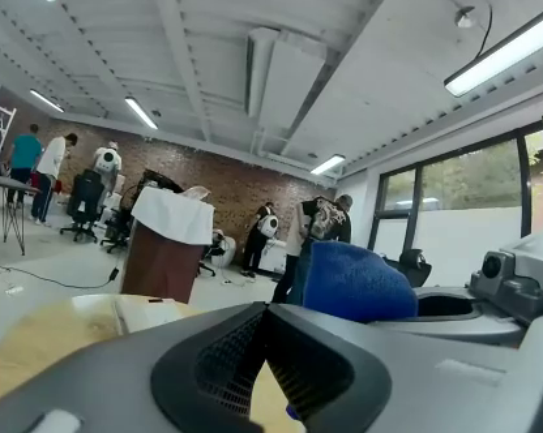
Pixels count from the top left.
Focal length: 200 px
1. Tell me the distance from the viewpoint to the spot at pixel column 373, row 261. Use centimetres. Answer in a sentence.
Along the camera's viewing axis, the spot at pixel column 373, row 261 is 13.5 cm out.
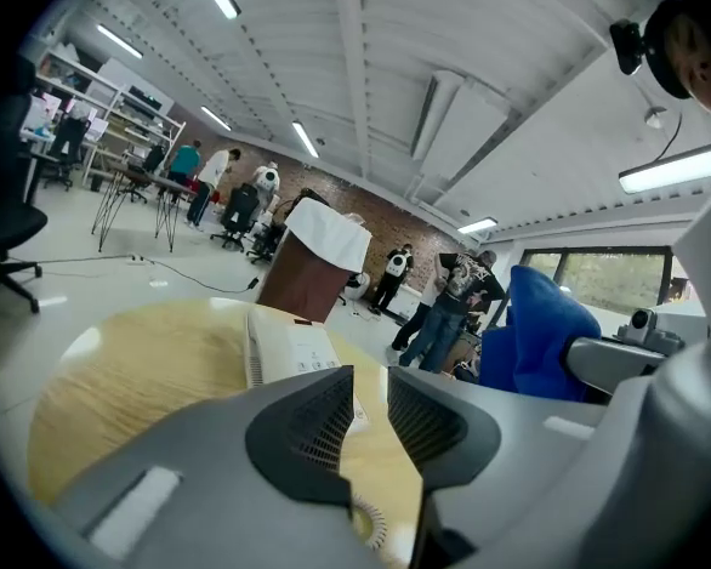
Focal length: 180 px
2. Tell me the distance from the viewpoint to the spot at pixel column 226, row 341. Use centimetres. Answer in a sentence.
Along the camera's viewing axis, the spot at pixel column 226, row 341 is 28.3 cm out.
